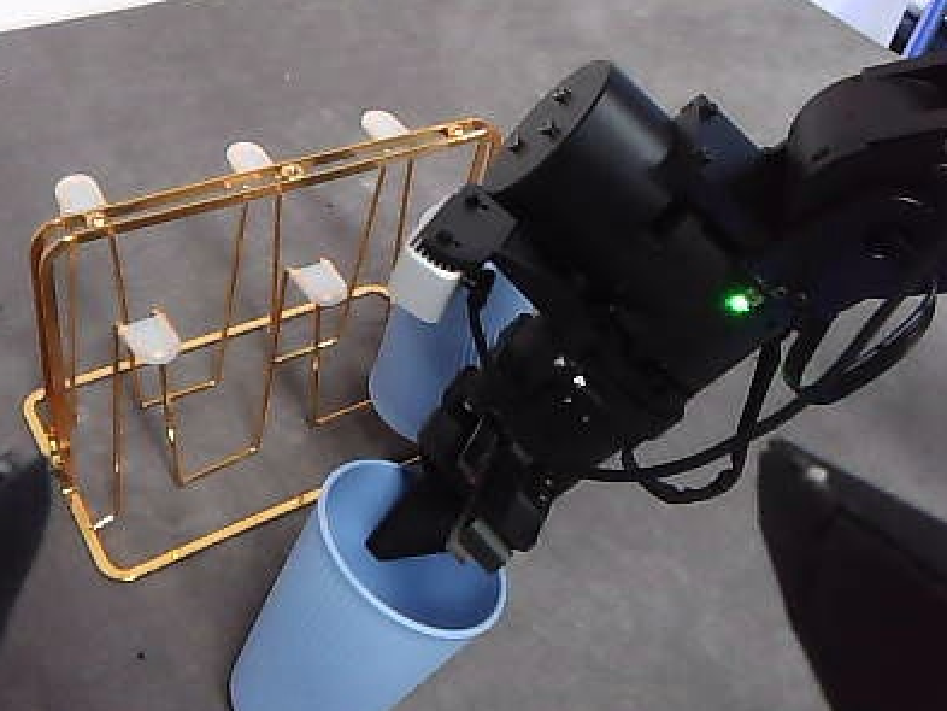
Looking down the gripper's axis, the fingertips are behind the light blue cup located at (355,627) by 21.2 cm.
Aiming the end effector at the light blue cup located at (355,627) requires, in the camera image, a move down.
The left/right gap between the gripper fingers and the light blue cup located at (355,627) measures 1.6 cm to the left.
